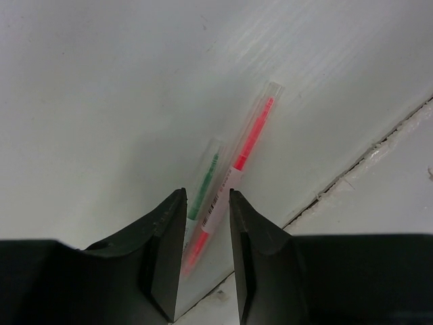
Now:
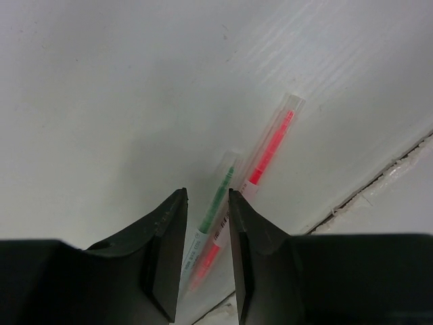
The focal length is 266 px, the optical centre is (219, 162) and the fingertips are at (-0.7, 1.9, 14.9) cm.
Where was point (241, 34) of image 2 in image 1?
[220, 24]
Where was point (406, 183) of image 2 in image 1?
[387, 166]
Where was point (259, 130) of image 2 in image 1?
[241, 117]
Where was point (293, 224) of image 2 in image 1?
[279, 210]
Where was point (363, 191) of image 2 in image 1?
[345, 175]
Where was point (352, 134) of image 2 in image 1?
[332, 119]
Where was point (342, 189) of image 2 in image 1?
[326, 174]
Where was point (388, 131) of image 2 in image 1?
[367, 116]
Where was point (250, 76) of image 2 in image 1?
[231, 65]
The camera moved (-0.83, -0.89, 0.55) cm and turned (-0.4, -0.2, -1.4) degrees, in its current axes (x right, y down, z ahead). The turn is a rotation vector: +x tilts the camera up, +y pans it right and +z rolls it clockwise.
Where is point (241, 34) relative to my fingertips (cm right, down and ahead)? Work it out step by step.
Same point in image 1: (220, 24)
Lens distortion: small
With the camera's turn undone = (220, 24) rotated by (0.4, 0.2, 1.4) degrees = (224, 22)
Parallax in x = 224 − 241 = -17 px
Pixels from centre = 224 − 219 = 5 px
Depth = (focal length × move right − pixels from centre × move ahead) ÷ parallax = (266 × (-0.83) − 5 × 0.55) ÷ (-17) = (-220.78 − 2.75) ÷ (-17) = -223.53 ÷ (-17) = 13.1 cm
Right of the camera = (x − centre x) × depth ÷ focal length = (241 − 219) × 13.1 ÷ 266 = 1.1 cm
Down from the camera = (y − centre y) × depth ÷ focal length = (34 − 162) × 13.1 ÷ 266 = -6.3 cm
From the fingertips = (right, down, depth) − fingertips = (1.1, -6.3, 13.1) − (-0.7, 1.9, 14.9) = (1.8, -8.2, -1.8) cm
Is that point where the fingertips would close? no
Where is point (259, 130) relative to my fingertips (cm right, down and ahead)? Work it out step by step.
Same point in image 1: (241, 117)
Lens distortion: small
With the camera's turn undone = (241, 117) rotated by (0.4, 0.2, 1.4) degrees = (243, 116)
Parallax in x = 243 − 259 = -16 px
Pixels from centre = 243 − 219 = 24 px
Depth = (focal length × move right − pixels from centre × move ahead) ÷ parallax = (266 × (-0.83) − 24 × 0.55) ÷ (-16) = (-220.78 − 13.2) ÷ (-16) = -233.98 ÷ (-16) = 14.6 cm
Right of the camera = (x − centre x) × depth ÷ focal length = (259 − 219) × 14.6 ÷ 266 = 2.2 cm
Down from the camera = (y − centre y) × depth ÷ focal length = (130 − 162) × 14.6 ÷ 266 = -1.8 cm
From the fingertips = (right, down, depth) − fingertips = (2.2, -1.8, 14.6) − (-0.7, 1.9, 14.9) = (2.9, -3.7, -0.3) cm
Is that point where the fingertips would close? no
